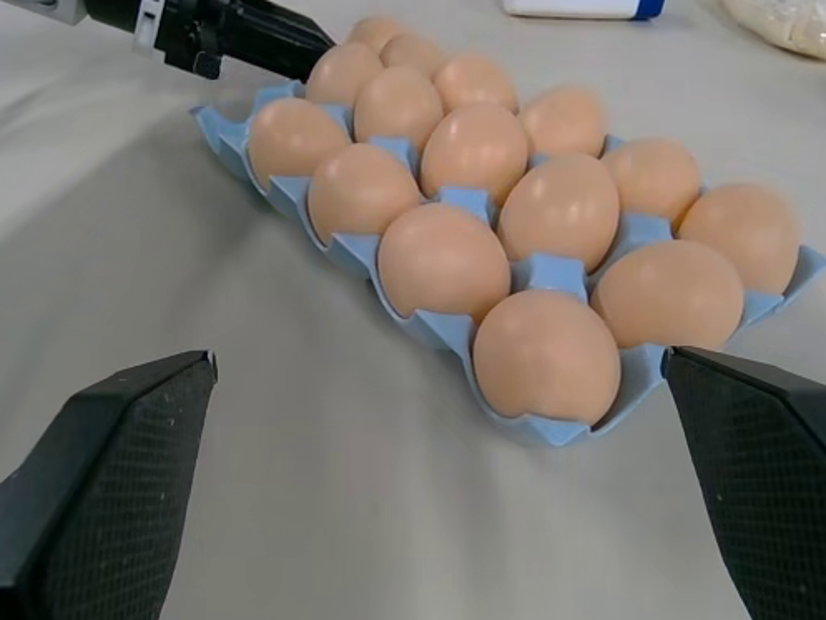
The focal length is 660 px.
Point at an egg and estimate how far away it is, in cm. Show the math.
Position in the image: (545, 353)
Opposite edges: (474, 348), (618, 362)
Size in the image = √((618 - 474)² + (362 - 348)²) = 145 px
True size ≈ 4.2 cm
Distance from the camera = focal length × true size / size in the image = 660 × 4.2 / 145 = 19.1 cm
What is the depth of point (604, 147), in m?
0.29
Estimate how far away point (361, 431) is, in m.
0.21
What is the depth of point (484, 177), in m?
0.26
